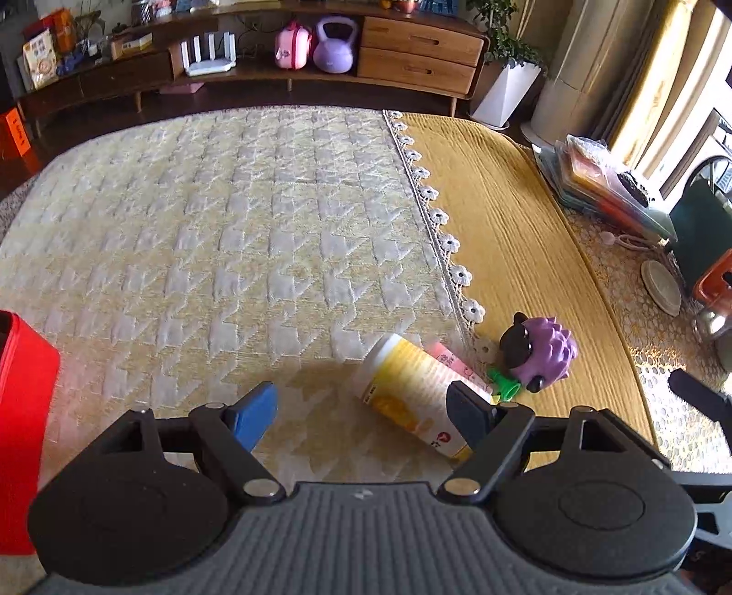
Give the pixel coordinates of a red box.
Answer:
(23, 403)

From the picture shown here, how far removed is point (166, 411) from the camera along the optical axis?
0.194 metres

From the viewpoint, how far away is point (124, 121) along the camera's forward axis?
121.4cm

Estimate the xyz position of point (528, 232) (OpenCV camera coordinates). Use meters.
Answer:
(0.176, -0.077, 0.329)

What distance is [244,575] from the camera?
1.44 inches

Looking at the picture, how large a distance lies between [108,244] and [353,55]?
136.6 cm

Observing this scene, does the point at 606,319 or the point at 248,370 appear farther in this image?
the point at 606,319

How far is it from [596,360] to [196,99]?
1842 mm

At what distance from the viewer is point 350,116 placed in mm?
410

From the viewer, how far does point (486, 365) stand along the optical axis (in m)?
0.241

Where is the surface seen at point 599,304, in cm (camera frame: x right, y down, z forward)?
(24.5, -0.1, 29.2)

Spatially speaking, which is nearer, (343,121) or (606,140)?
(343,121)

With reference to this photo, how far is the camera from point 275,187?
12.41 inches

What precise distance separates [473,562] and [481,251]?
29.4 centimetres

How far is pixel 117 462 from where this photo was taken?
0.181 feet

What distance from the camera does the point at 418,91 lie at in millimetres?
1417

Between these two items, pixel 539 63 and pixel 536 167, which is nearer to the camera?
pixel 536 167

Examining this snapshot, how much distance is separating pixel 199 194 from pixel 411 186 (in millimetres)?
216

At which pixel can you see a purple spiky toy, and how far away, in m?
[542,350], 0.206 m
